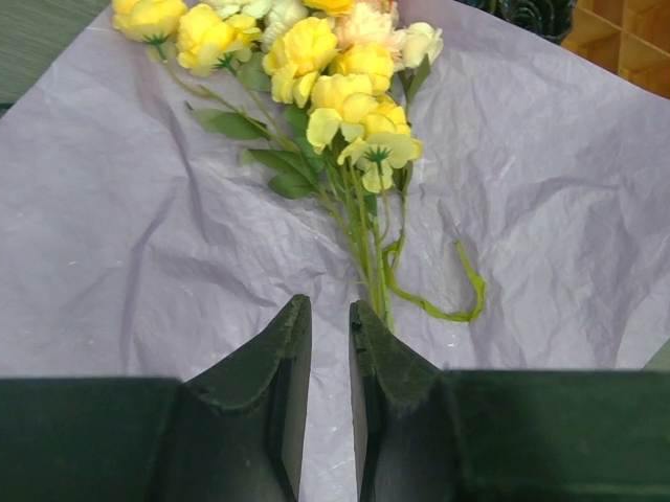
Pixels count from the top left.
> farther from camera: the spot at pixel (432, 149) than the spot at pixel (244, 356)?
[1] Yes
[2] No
[1] Yes
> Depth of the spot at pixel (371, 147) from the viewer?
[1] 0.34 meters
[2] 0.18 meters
[1] 0.34 meters
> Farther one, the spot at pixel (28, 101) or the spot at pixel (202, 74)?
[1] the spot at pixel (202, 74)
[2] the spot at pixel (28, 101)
[1] the spot at pixel (202, 74)
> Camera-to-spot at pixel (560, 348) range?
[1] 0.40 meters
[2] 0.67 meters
[1] 0.40 meters
